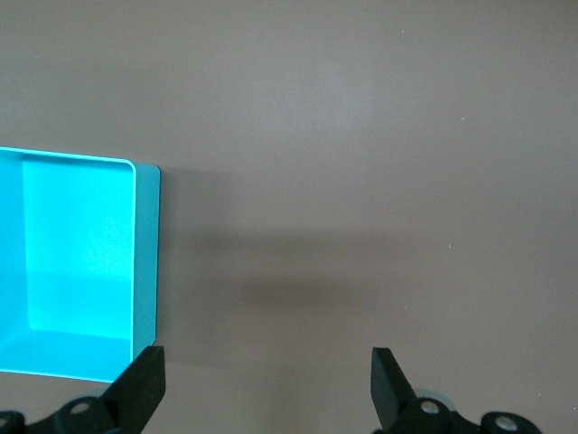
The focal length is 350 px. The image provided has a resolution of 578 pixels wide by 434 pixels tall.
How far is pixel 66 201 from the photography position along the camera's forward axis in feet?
1.839

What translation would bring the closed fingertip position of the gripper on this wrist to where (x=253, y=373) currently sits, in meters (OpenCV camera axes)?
(-0.056, 0.201, 0.437)

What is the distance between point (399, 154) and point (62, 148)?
0.525 meters

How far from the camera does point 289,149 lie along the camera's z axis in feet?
1.752

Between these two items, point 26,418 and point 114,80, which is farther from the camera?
point 26,418

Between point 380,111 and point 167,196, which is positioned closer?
point 380,111

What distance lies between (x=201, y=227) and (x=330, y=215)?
0.205 metres

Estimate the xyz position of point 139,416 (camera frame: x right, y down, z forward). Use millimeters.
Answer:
(-55, 71, 126)

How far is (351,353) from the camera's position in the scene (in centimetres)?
58.8

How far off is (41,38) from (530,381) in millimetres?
949

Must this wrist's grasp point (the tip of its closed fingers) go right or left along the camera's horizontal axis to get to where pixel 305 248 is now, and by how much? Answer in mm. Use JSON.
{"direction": "right", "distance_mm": 32}

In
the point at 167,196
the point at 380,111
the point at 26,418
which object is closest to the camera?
the point at 380,111

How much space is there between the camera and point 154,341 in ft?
1.960

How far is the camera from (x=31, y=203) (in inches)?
22.18

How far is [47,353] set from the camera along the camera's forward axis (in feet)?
1.800

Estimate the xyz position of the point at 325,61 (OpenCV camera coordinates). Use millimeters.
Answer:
(49, -234, 510)

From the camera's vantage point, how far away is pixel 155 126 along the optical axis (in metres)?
0.536

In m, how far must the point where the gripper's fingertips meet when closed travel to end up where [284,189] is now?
0.396

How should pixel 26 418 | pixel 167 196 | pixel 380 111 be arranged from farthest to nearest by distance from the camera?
pixel 26 418 > pixel 167 196 > pixel 380 111

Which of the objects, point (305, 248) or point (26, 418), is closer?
point (305, 248)

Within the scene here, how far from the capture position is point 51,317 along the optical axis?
1.957ft

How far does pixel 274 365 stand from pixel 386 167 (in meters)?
0.378

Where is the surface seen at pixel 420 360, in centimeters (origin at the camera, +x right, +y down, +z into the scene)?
(21.6, 23.4, 58.5)

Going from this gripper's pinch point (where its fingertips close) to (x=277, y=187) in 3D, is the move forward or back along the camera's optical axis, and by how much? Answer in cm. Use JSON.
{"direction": "forward", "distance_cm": 38.0}

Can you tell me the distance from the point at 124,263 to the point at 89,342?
0.147 meters

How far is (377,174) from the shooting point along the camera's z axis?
535 mm

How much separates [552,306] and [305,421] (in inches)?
17.89
